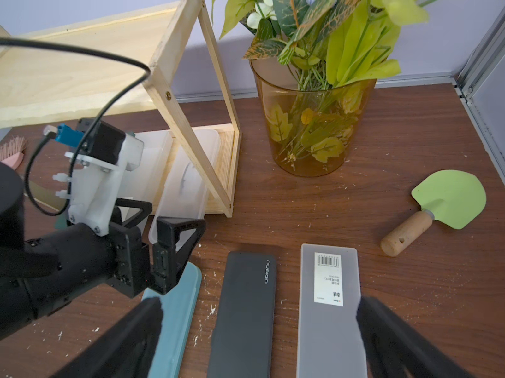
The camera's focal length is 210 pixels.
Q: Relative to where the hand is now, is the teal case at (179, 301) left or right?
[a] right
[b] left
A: [b] left
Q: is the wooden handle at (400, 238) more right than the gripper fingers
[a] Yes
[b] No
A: [a] Yes
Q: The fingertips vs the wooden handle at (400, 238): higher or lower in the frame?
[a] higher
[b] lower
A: [b] lower
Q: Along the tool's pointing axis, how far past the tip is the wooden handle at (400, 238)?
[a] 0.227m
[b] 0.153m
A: [b] 0.153m
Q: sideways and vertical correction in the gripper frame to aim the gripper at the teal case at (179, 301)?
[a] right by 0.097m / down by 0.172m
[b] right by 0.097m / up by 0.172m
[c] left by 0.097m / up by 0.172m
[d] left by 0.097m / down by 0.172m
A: [d] left by 0.097m / down by 0.172m
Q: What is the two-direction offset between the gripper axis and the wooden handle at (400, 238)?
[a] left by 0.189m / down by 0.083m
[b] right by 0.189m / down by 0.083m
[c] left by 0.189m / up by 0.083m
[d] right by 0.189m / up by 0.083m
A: [b] right by 0.189m / down by 0.083m
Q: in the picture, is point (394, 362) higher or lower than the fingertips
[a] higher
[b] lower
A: [b] lower
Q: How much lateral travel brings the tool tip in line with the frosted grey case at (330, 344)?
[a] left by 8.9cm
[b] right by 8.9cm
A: [b] right by 8.9cm
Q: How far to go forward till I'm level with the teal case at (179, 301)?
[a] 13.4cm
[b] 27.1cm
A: [a] 13.4cm
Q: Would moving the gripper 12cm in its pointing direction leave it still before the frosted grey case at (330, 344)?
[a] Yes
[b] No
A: [b] No
